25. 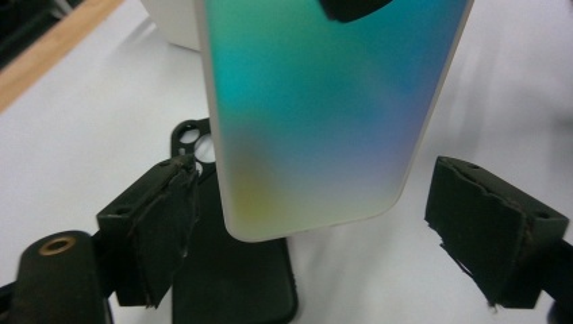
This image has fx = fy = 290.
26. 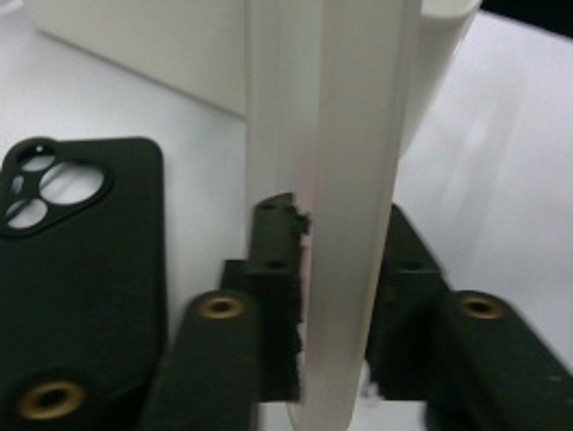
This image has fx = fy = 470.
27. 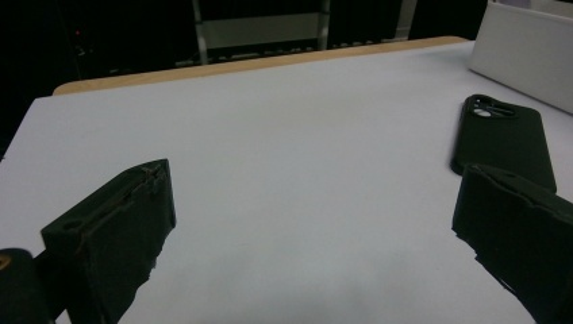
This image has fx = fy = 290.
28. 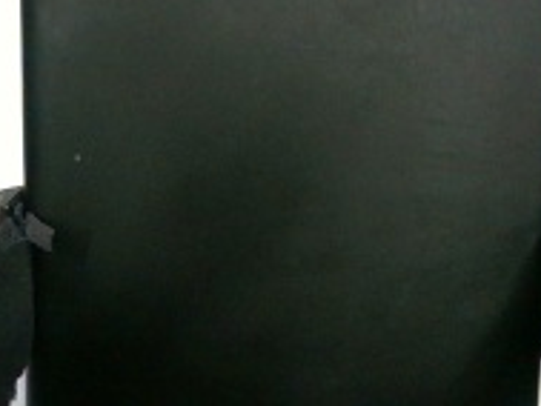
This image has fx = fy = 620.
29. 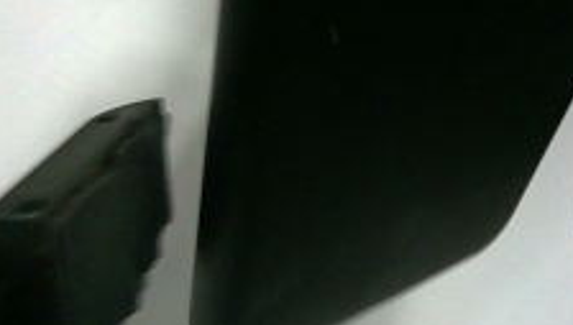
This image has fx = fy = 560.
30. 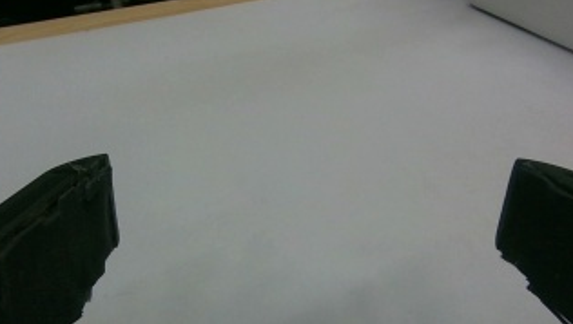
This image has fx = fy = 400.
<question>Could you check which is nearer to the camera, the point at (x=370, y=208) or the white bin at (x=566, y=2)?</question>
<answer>Of the point at (x=370, y=208) and the white bin at (x=566, y=2), nearest the camera position is the point at (x=370, y=208).</answer>
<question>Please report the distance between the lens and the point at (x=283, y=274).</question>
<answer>Relative to the camera, the point at (x=283, y=274) sits at a depth of 7.2 in.</answer>
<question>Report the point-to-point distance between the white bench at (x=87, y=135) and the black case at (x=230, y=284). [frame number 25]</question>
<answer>Measured point to point, the white bench at (x=87, y=135) and the black case at (x=230, y=284) are 7.8 in apart.</answer>
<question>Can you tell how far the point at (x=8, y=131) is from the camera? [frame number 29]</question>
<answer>The point at (x=8, y=131) is at a depth of 8.1 in.</answer>
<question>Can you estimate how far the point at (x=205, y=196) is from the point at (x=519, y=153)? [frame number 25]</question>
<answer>As the crow flies, the point at (x=519, y=153) to the point at (x=205, y=196) is 9.1 in.</answer>
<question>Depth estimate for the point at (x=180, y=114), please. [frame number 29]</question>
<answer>The distance from the camera to the point at (x=180, y=114) is 8.4 in.</answer>
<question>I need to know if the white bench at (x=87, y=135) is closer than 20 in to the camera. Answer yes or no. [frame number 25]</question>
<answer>yes</answer>
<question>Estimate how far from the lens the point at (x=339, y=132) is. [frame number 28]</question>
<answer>The distance from the camera to the point at (x=339, y=132) is 3.5 in.</answer>
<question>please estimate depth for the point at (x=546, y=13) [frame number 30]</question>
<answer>The distance from the camera to the point at (x=546, y=13) is 14.5 in.</answer>
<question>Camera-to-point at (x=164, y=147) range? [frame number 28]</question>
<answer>Looking through the camera, the point at (x=164, y=147) is about 3.5 in away.</answer>
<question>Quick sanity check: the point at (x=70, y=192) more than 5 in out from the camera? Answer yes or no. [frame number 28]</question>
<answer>no</answer>
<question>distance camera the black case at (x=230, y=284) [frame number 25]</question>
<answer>The black case at (x=230, y=284) has a depth from the camera of 7.1 in.</answer>
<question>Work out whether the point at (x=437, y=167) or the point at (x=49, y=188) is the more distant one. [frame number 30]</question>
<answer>When the point at (x=437, y=167) and the point at (x=49, y=188) are compared by camera distance, the farther is the point at (x=437, y=167).</answer>
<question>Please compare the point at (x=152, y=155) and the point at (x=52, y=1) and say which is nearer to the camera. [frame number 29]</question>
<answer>Depth-wise, of the point at (x=152, y=155) and the point at (x=52, y=1), the nearer is the point at (x=152, y=155).</answer>
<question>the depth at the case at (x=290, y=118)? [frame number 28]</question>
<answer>The case at (x=290, y=118) lies at roughly 3.5 in from the camera.</answer>
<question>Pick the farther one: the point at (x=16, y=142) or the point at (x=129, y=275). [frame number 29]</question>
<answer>Checking the point at (x=16, y=142) against the point at (x=129, y=275), the farther from the camera turns out to be the point at (x=16, y=142).</answer>
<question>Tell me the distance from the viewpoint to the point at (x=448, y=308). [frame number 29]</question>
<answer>Looking through the camera, the point at (x=448, y=308) is about 7.4 in away.</answer>
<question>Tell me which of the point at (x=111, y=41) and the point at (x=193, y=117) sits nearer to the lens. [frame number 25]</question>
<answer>Of the point at (x=111, y=41) and the point at (x=193, y=117), the lower depth value goes to the point at (x=193, y=117).</answer>
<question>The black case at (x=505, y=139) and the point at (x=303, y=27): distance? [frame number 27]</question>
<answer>The straight-line distance between the black case at (x=505, y=139) and the point at (x=303, y=27) is 68.6 in.</answer>
